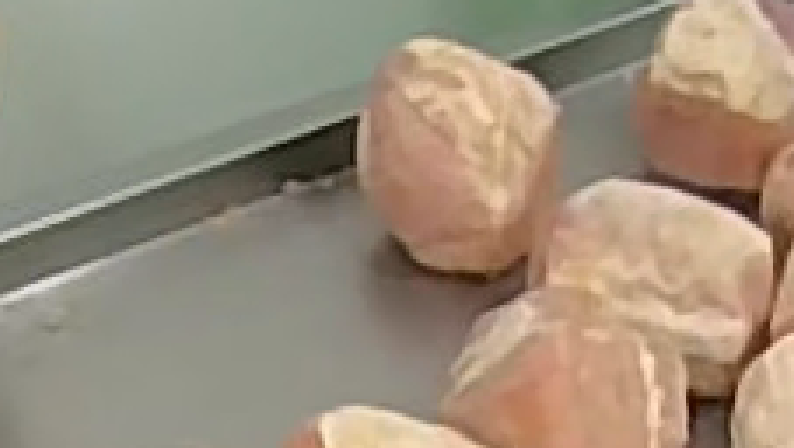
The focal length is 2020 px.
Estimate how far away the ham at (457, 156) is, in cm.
122.7
